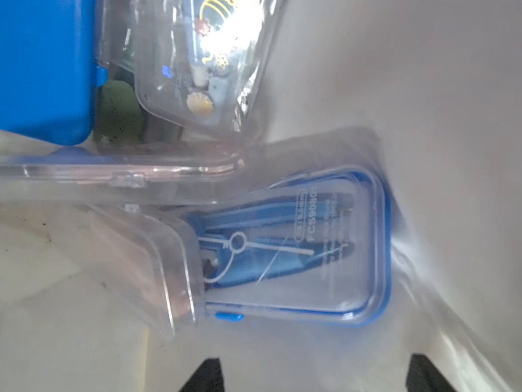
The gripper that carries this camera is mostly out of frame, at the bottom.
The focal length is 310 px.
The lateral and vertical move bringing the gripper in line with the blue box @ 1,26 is 12cm to the left and 9cm up.
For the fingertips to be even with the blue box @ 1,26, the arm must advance 7cm.
